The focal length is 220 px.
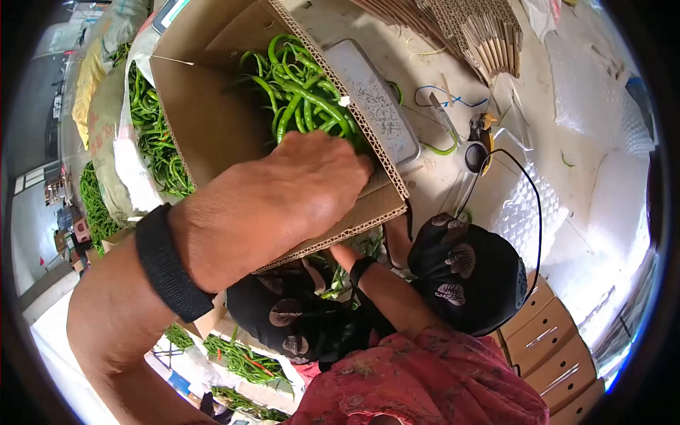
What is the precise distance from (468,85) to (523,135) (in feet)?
0.75

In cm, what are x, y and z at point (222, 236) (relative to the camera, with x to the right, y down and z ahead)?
(-5.3, 1.7, 9.4)

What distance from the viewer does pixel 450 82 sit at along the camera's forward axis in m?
0.46

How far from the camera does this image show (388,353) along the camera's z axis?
0.713 ft

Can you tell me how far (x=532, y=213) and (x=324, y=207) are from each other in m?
0.72

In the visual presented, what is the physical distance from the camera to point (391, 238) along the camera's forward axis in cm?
55.4

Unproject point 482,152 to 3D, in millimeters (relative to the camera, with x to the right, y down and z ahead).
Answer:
(406, -128, 478)

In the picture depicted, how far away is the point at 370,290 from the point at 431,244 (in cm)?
13.2

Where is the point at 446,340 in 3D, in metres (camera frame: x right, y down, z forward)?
(0.142, 0.173, 0.201)

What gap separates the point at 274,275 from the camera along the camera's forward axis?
33.8cm

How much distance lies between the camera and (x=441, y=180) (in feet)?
1.79

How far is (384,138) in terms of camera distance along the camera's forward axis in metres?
0.47

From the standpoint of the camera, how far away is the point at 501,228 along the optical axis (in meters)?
0.49

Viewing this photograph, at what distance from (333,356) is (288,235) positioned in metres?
0.35

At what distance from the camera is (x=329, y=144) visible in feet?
0.52

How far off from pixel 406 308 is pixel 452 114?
0.48 metres

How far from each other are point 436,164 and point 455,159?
0.190 ft

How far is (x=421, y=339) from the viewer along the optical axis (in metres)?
0.22
